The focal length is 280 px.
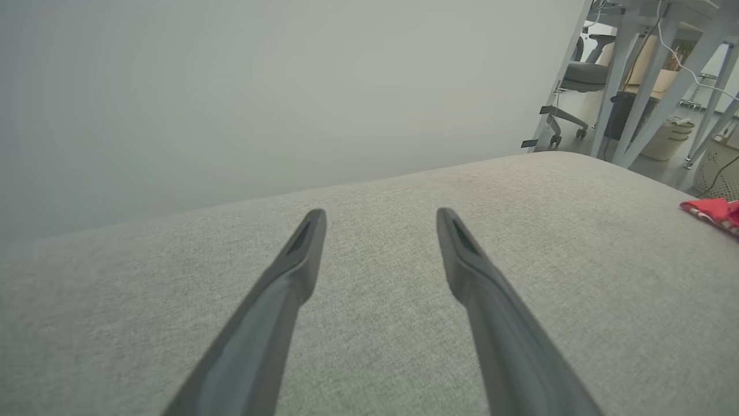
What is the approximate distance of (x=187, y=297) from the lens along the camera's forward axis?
0.171m

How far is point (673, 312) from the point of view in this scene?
0.193 m

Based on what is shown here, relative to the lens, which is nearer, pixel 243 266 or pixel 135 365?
pixel 135 365

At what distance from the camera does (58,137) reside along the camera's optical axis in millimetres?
352

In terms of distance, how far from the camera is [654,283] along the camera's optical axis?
0.217m

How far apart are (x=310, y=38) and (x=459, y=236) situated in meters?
0.418

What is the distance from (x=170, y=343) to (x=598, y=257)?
0.321 metres

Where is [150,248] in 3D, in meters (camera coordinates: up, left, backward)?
(-0.037, 0.165, -0.208)

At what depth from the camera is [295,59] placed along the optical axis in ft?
1.371

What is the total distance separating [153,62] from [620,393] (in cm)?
54.4

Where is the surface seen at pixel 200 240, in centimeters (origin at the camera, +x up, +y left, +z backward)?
(-3.3, 13.3, -22.0)

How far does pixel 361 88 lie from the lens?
48.3 cm

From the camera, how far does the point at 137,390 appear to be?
0.124 meters

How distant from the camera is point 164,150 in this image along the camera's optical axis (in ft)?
1.352

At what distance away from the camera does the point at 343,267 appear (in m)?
0.204

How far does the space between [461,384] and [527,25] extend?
0.667m

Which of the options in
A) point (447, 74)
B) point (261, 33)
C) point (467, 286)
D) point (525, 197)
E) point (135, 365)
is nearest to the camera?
point (467, 286)

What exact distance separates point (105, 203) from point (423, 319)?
506mm

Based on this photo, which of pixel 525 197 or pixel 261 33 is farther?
pixel 261 33

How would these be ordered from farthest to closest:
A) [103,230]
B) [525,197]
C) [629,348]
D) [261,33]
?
[261,33] → [525,197] → [103,230] → [629,348]

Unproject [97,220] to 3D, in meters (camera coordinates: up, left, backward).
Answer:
(-0.034, 0.423, -0.422)

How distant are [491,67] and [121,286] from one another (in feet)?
2.161
